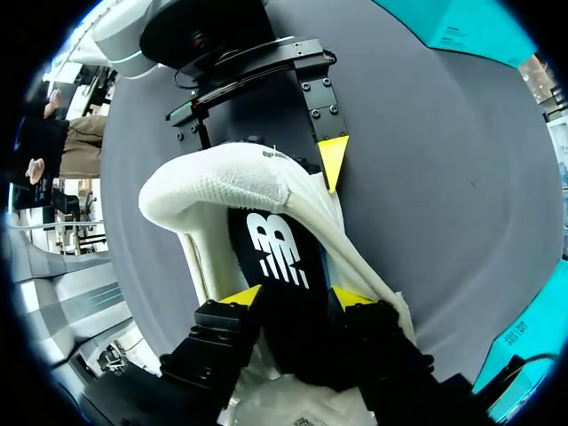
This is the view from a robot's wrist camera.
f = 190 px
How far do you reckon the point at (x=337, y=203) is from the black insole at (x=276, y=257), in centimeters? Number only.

6.3

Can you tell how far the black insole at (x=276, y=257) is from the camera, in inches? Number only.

4.3

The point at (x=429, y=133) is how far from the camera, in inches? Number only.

4.9

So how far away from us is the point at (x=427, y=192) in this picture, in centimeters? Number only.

13.0

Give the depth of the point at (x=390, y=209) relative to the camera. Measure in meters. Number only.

0.138

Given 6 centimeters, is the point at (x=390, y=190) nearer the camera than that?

No

